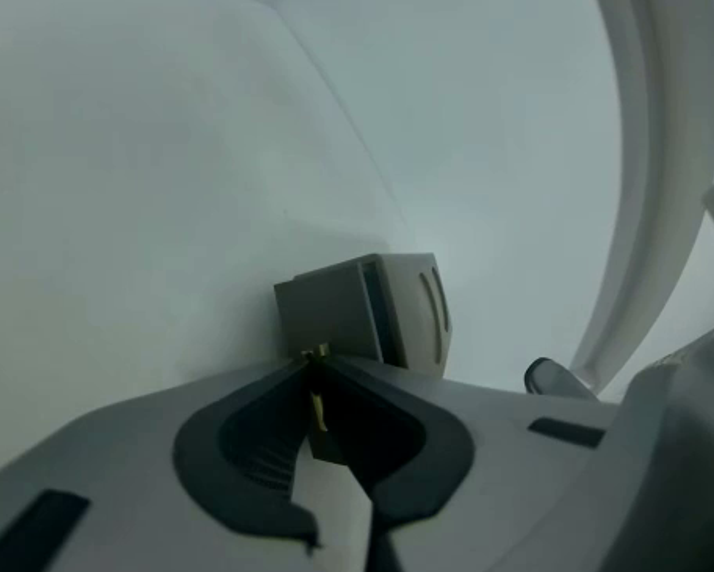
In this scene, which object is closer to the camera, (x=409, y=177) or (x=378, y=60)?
(x=378, y=60)

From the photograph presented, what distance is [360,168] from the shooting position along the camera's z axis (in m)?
0.36

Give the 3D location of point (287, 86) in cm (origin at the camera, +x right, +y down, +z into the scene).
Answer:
(-7.5, -23.4, 21.0)

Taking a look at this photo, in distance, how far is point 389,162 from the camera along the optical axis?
1.480 ft

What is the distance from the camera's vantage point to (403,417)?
7.0 centimetres

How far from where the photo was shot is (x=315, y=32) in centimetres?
26.4

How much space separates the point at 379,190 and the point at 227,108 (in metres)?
0.34

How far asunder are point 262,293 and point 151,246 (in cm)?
7.0

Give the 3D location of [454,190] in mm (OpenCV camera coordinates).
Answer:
(220, -200, 484)

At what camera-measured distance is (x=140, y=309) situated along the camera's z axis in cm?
7.4

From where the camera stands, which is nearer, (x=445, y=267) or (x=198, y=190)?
(x=198, y=190)

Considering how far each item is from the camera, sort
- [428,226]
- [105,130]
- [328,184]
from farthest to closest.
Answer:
[428,226] → [328,184] → [105,130]

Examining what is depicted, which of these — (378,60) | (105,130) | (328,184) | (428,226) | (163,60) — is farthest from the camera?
(428,226)

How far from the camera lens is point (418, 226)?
0.57m

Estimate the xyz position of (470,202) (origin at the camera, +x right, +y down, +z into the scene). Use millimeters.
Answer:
(262, -178, 502)

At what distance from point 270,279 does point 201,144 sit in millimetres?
98

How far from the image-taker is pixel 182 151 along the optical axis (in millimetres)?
96

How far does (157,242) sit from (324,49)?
447 mm

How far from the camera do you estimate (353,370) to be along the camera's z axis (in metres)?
0.10

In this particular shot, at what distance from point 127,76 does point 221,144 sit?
74mm

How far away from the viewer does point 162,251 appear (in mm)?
85

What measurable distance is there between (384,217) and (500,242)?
35.5 centimetres

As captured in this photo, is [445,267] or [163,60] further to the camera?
[445,267]
